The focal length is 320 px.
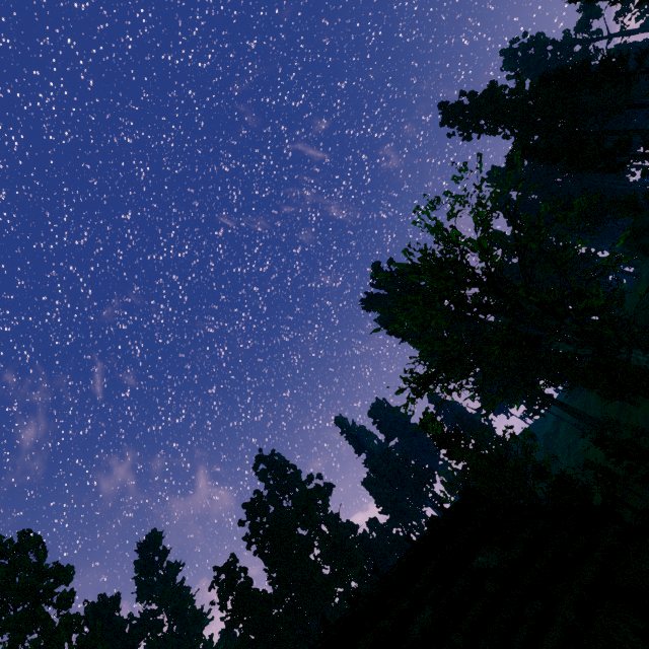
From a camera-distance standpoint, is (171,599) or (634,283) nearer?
(634,283)

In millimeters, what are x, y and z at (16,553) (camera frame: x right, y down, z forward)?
(-47985, 35653, 50594)

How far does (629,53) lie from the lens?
37125 mm

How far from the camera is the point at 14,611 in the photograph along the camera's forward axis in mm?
45750

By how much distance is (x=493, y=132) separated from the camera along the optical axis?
5862cm

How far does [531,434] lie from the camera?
90.4 feet

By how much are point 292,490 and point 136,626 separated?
4595cm

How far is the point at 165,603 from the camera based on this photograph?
78.7 metres

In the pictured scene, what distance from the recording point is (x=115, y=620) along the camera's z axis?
78562 mm

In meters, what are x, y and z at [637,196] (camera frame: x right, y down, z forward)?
(44.80, -18.37, 46.47)

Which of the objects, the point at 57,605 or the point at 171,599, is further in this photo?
the point at 171,599

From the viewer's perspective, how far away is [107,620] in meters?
79.1

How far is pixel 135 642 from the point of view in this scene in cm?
7419

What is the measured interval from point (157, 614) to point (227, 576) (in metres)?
37.8

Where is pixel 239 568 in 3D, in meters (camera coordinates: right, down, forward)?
(-15.48, 44.58, 59.31)

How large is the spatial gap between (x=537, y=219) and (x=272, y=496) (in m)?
76.9

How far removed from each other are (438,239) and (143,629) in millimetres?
104820

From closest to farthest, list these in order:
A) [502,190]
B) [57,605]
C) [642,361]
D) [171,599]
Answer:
1. [642,361]
2. [502,190]
3. [57,605]
4. [171,599]

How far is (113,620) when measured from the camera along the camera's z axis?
78688 mm

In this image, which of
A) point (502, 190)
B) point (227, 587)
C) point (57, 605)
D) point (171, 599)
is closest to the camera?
point (502, 190)

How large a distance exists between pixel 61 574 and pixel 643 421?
89.2 meters

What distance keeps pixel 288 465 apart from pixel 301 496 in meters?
11.4

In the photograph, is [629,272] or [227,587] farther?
[629,272]
